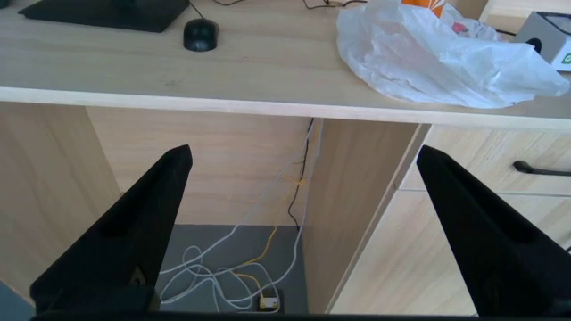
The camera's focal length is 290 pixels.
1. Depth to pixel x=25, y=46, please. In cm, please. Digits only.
39.3
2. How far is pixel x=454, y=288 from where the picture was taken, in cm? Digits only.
77.3
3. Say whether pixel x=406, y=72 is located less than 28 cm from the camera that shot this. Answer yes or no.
no
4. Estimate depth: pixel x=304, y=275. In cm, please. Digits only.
117.7
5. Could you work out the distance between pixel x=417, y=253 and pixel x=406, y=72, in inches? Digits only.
16.8
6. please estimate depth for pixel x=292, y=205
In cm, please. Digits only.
121.5
